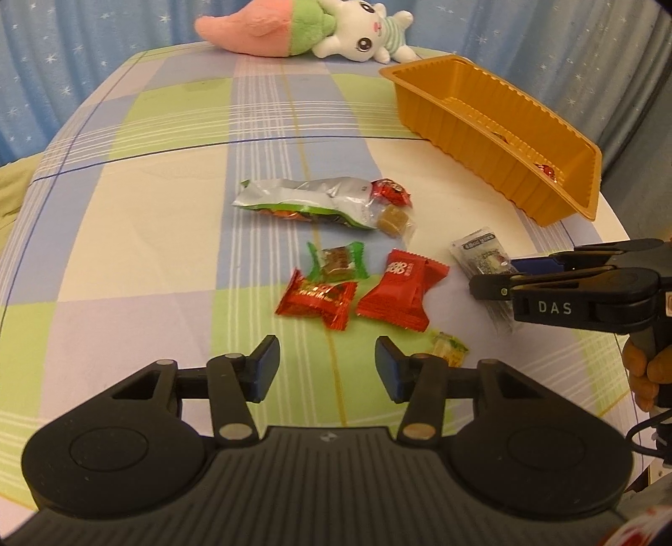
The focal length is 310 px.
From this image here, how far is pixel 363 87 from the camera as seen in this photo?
403 mm

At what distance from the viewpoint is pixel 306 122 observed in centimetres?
33.4

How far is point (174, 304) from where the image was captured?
20.3 cm

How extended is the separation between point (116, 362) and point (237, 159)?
8.46 inches

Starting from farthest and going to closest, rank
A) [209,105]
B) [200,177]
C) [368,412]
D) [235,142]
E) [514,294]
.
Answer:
[209,105], [235,142], [200,177], [368,412], [514,294]

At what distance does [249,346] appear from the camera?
0.194 m

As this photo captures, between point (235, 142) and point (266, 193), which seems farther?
point (235, 142)

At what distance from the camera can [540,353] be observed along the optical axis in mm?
206

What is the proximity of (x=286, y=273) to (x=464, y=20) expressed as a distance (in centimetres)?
78.4

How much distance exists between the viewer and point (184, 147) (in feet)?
0.967

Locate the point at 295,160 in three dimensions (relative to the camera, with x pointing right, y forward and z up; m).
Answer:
(-0.033, 0.295, 0.104)

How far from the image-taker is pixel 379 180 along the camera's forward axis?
0.894ft

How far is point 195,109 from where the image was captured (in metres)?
0.337

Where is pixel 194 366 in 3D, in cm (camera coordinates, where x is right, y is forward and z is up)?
(-8.6, 18.2, -6.4)

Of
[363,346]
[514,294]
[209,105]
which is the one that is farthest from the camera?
[209,105]

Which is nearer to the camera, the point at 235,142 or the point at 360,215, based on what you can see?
the point at 360,215

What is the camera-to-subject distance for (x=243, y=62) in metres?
0.429

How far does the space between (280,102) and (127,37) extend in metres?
0.554

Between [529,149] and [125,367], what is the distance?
53.2cm

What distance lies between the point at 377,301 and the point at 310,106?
27.7 cm

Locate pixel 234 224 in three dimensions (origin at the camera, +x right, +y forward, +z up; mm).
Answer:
(-76, 246, 34)

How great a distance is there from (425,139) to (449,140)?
41 millimetres
